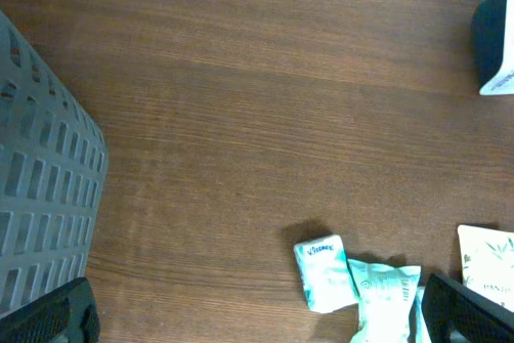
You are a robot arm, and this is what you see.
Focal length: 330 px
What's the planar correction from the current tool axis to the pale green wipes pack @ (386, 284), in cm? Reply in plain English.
The in-plane displacement from the gripper axis to the pale green wipes pack @ (386, 284) amounts to 13.4 centimetres to the right and 18.6 centimetres down.

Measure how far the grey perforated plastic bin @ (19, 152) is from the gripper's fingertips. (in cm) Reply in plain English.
About 19.3 centimetres from the grey perforated plastic bin.

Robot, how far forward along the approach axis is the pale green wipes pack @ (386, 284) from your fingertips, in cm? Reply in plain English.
Something like 19.7 centimetres.

